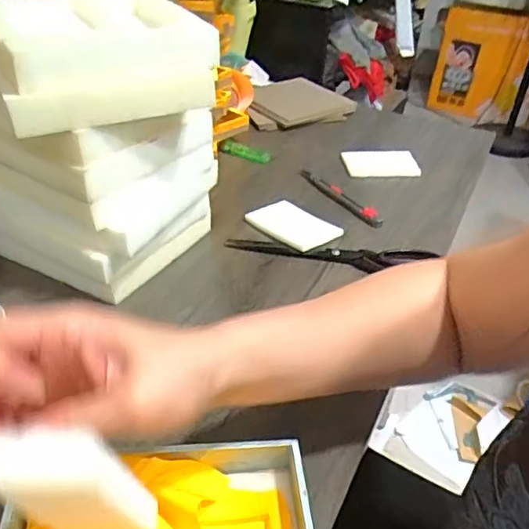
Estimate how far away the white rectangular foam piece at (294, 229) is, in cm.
67.4
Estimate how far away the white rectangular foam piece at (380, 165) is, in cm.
80.5
